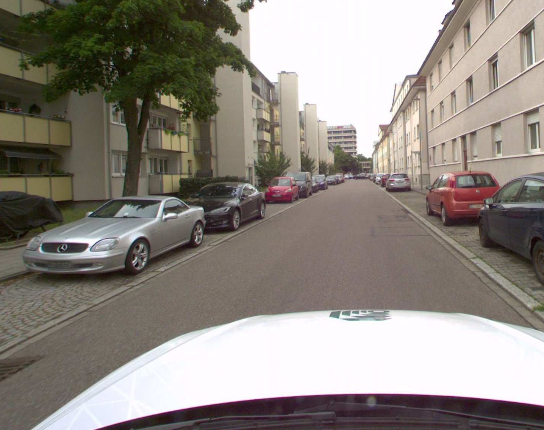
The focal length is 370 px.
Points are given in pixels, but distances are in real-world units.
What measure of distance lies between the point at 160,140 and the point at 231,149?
6482mm

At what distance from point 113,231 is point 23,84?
1601 centimetres

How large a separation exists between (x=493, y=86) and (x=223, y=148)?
20.3 m

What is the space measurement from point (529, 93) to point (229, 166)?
73.2 feet

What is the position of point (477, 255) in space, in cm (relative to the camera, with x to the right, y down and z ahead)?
(360, 74, 596)

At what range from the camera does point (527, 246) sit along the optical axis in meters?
4.61

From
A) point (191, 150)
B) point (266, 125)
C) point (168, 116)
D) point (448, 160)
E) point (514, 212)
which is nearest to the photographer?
point (514, 212)

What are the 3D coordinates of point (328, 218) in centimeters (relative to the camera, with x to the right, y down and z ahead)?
(207, 12, 1300)

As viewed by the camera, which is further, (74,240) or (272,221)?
(272,221)

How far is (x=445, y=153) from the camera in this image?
23.9 meters

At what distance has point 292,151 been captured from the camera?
52.6 metres

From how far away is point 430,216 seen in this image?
11427 mm

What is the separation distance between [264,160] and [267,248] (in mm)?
32004

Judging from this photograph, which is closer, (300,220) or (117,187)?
(300,220)

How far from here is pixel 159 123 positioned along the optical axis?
27753mm

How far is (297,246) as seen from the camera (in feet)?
27.2

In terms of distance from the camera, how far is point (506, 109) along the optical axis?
12969 millimetres

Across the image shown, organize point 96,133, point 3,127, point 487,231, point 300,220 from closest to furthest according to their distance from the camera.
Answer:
point 487,231, point 300,220, point 3,127, point 96,133

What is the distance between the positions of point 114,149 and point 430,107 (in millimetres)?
22935

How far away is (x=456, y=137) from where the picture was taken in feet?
67.7

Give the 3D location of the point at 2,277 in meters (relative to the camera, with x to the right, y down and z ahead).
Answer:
(-4.22, 0.94, 7.29)

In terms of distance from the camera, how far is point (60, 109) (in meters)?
21.0

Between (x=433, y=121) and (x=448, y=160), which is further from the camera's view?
(x=433, y=121)
